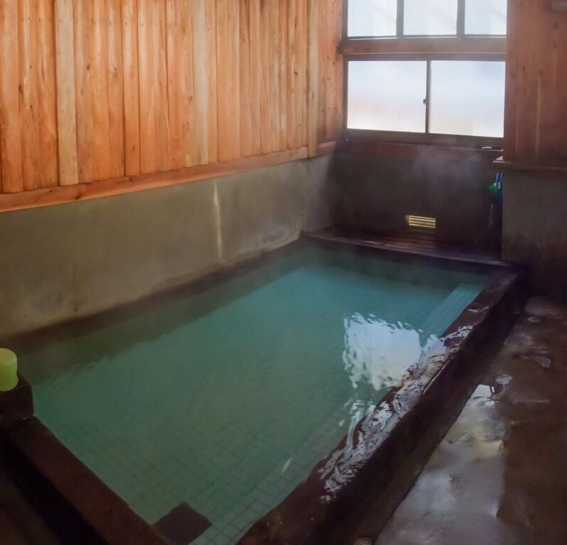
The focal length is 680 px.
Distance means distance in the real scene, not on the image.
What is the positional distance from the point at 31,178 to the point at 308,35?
11.1 ft

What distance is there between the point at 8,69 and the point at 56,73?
12.8 inches

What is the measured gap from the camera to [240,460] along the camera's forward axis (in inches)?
124

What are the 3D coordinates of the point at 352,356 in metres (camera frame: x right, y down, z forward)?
(0.44, 0.54, 4.28)

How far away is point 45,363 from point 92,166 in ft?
4.43

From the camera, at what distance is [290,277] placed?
5.82 metres

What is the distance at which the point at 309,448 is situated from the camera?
10.6 ft

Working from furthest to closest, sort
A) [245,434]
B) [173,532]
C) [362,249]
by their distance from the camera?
[362,249] > [245,434] > [173,532]

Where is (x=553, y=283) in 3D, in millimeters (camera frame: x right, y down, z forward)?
(2064, 82, 5156)

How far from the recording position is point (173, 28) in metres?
4.91

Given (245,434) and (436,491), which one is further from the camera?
(245,434)

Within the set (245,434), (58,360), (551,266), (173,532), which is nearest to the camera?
(173,532)

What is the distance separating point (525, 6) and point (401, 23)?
6.49ft

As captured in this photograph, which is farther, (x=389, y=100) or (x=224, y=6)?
(x=389, y=100)

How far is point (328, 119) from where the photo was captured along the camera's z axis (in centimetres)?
708

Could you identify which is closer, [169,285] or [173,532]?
[173,532]

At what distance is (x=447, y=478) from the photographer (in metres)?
2.88

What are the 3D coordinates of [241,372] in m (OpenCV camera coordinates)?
(-0.25, 0.60, 4.03)

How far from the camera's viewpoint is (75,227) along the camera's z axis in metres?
4.45

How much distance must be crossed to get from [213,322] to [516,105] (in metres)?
2.74

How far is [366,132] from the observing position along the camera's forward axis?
23.6ft

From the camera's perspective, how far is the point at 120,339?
4.41 meters

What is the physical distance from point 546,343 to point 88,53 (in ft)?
11.2
